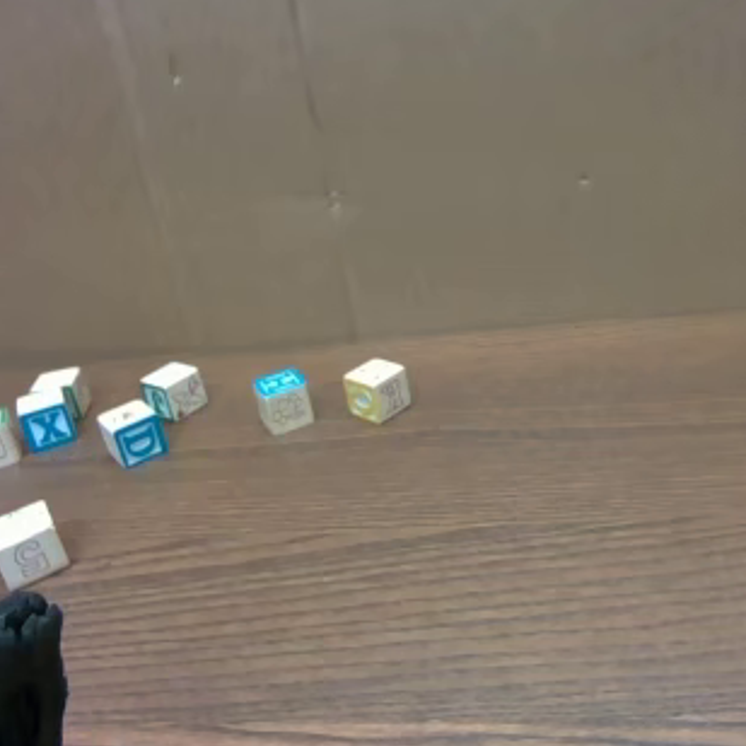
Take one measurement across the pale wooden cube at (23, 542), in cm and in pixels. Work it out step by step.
True span ≈ 3.8 cm
Opposite edges: (11, 512), (39, 579)
Apparent span = √((39 - 11)² + (579 - 512)²) = 73 px
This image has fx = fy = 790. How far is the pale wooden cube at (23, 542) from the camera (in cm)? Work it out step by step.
Depth = focal length × true span / apparent span = 790 × 3.8 / 73 = 41.1 cm
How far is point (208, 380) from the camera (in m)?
0.613
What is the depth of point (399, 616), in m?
0.359
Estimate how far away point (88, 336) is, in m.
0.691
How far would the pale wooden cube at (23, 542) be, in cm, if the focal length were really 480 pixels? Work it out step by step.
Depth = focal length × true span / apparent span = 480 × 3.8 / 73 = 25.0 cm
